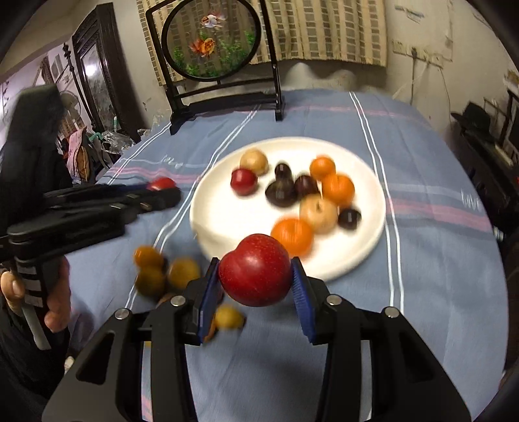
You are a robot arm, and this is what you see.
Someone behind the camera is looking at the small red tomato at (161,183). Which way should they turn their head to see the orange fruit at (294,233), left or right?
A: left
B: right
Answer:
B
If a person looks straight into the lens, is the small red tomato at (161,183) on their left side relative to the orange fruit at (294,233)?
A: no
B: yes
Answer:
A
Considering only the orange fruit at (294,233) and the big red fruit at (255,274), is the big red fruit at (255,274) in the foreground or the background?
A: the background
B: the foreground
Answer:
B
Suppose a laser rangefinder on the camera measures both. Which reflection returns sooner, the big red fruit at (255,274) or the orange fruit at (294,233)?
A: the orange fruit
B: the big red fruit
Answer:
B
